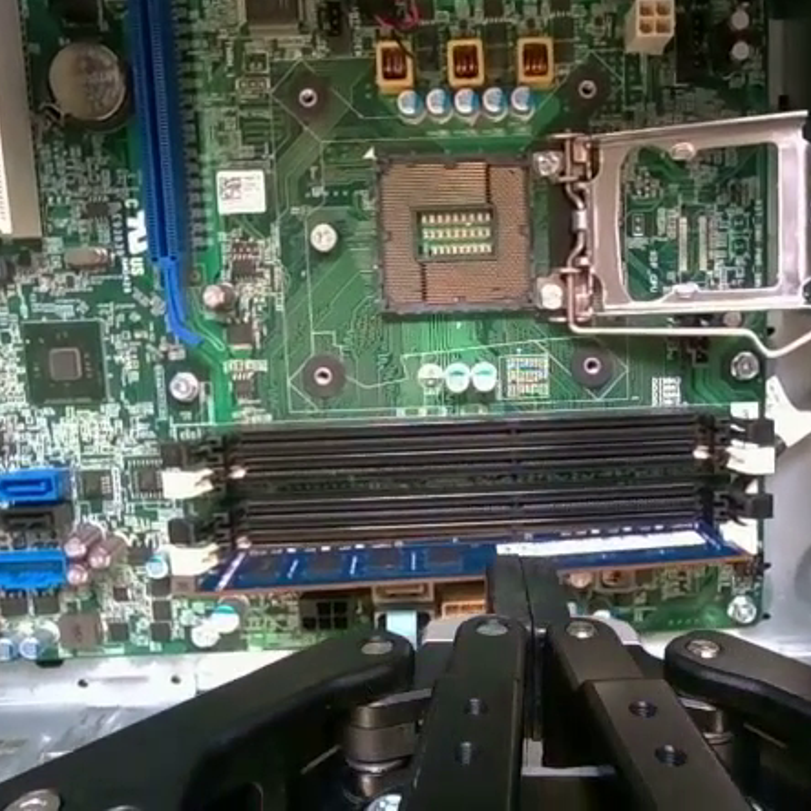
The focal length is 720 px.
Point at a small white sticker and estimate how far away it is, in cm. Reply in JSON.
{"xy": [238, 189], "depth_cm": 19.4}
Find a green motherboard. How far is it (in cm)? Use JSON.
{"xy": [377, 236], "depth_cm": 19.5}
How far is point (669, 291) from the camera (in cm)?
19.9
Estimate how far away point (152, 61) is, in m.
0.184
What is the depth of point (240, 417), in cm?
20.2
